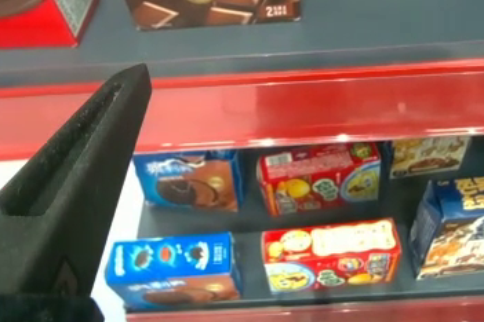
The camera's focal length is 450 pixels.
Measure longest side of the chocolate cookie box seen at [168, 271]. (Unit: centimeters) Answer in a sentence.
=> It's about 13.1 cm long.
What is the distance between the camera and the chocolate cookie box seen at [168, 271], in centimeters? Answer in a sentence.
=> It's 44.8 cm away.
